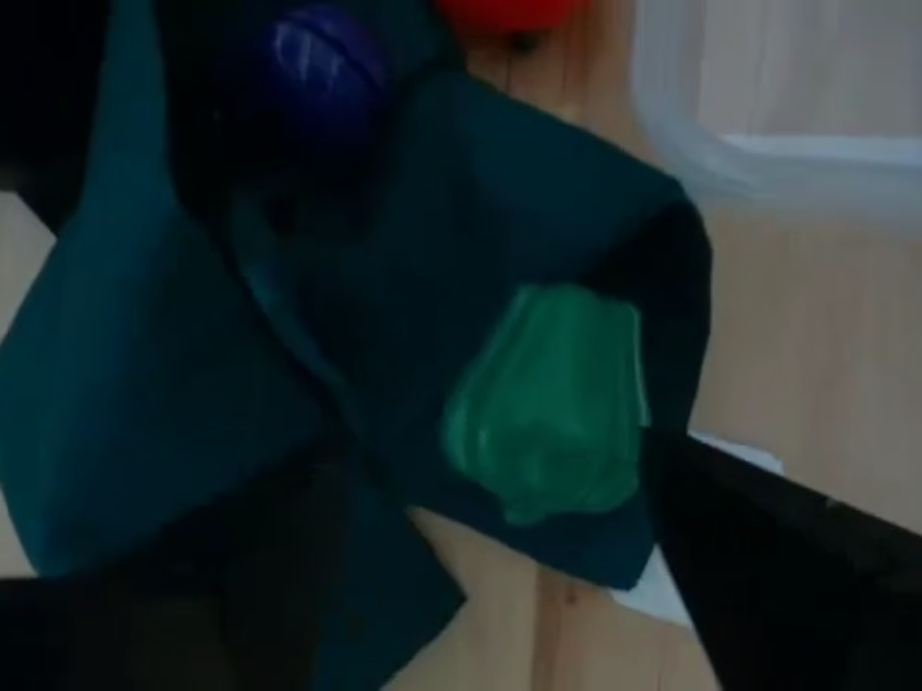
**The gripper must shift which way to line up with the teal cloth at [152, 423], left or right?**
Left

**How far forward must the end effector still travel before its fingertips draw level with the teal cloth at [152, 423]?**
1.3 inches

